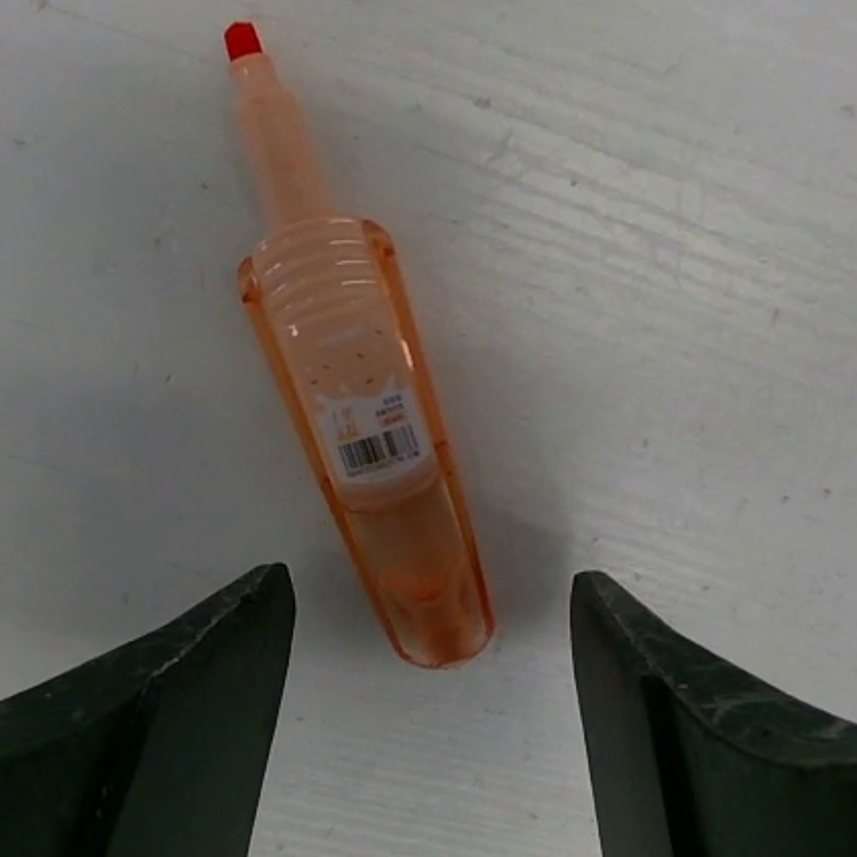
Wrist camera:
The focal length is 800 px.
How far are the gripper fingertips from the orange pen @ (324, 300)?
5.5 centimetres.
